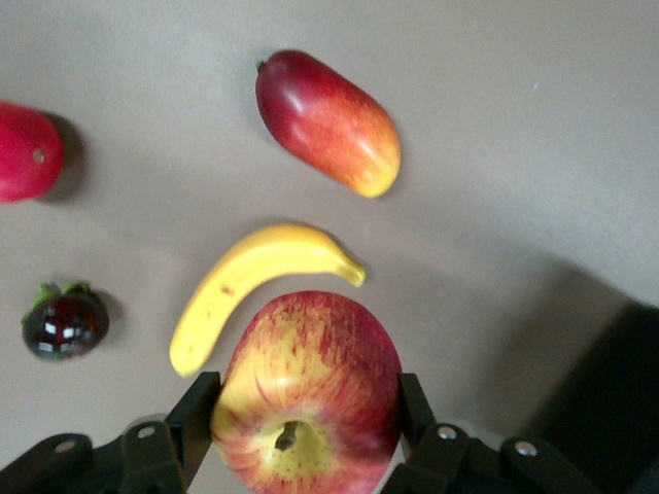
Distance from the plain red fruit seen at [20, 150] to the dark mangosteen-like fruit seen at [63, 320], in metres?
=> 0.135 m.
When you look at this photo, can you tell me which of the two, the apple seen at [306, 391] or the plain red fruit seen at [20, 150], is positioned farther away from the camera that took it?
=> The plain red fruit.
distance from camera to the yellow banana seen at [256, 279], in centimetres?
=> 31.7 cm.
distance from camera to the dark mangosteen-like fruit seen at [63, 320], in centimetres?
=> 32.2 cm.
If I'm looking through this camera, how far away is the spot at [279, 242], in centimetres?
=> 31.1 cm.
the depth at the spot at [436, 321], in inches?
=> 14.3 in.
